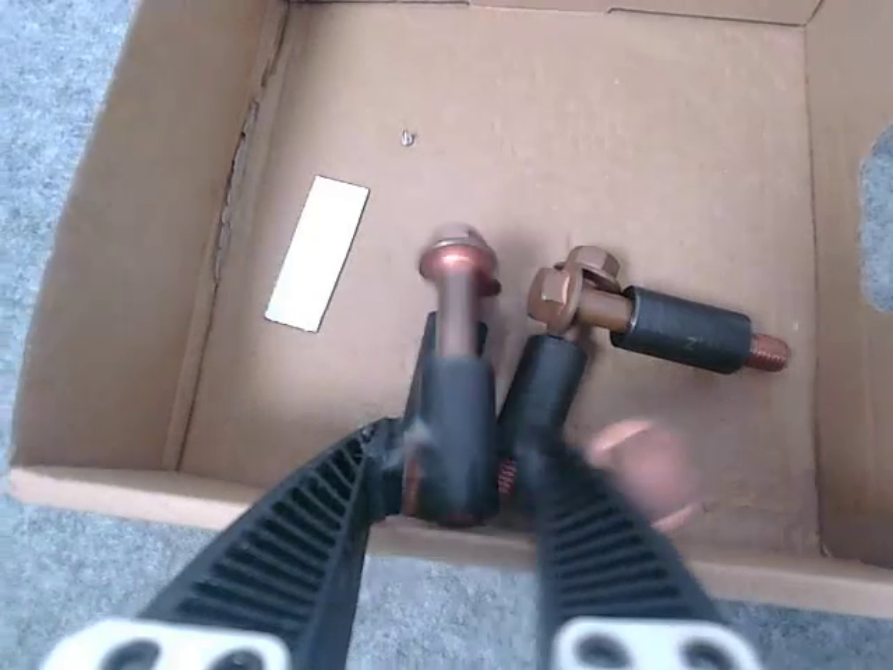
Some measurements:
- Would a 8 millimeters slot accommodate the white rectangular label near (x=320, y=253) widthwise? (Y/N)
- N.
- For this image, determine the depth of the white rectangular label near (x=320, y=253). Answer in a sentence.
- In this image, the depth of the white rectangular label near (x=320, y=253) is roughly 199 millimeters.
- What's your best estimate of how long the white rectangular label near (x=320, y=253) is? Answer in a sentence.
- Measured end to end, the white rectangular label near (x=320, y=253) is approximately 50 millimeters.
